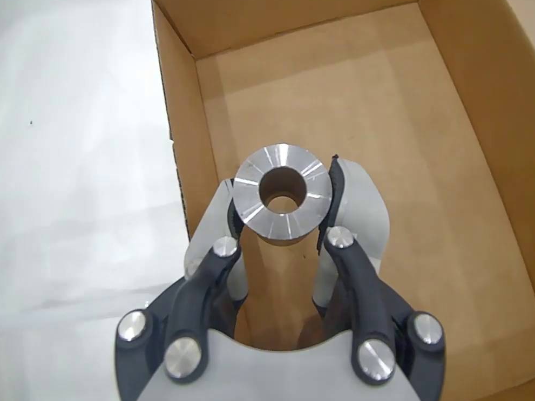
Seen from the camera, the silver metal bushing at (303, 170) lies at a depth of 11.2 centimeters.
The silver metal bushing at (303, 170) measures 4.1 centimeters across.
